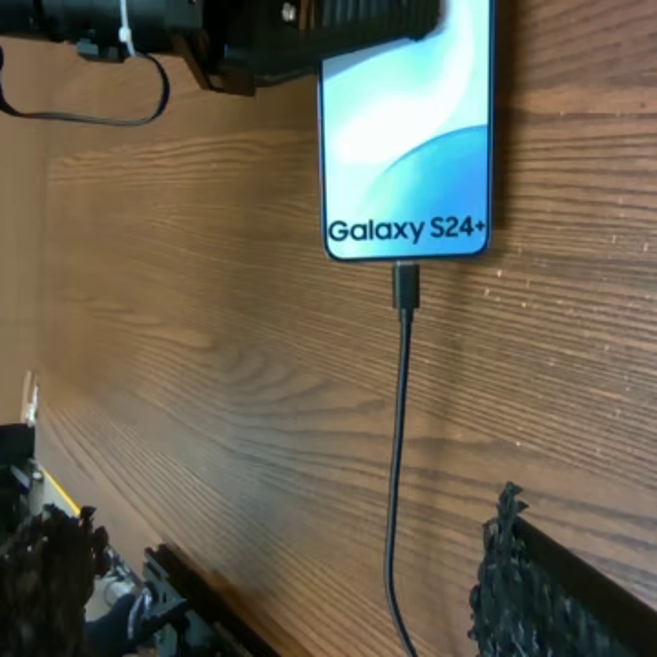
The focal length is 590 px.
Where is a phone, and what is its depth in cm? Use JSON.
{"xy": [404, 90], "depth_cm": 25.2}
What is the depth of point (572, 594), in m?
0.07
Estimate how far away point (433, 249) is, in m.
0.26
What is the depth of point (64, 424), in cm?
75.6
